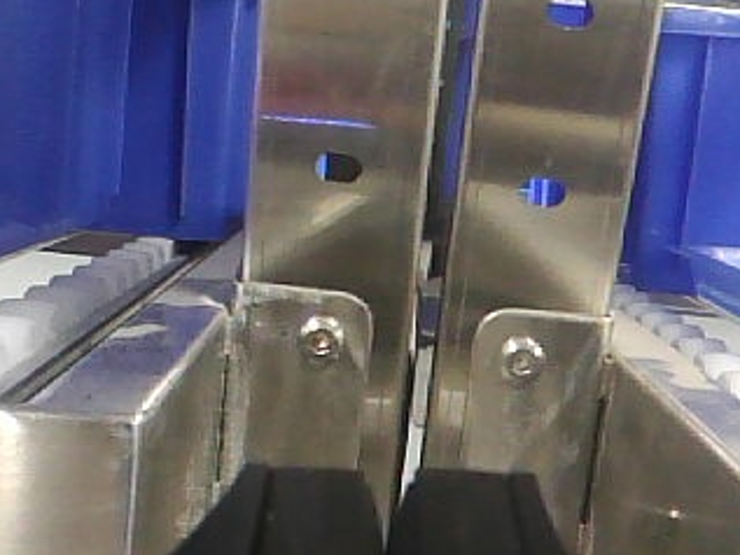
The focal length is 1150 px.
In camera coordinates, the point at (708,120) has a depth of 0.700 metres.
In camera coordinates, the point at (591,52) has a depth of 0.310 metres.
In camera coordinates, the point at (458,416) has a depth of 0.326 metres.
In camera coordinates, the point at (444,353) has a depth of 0.322 metres.
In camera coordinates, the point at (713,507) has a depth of 0.233 metres.
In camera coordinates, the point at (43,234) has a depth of 0.521 metres.
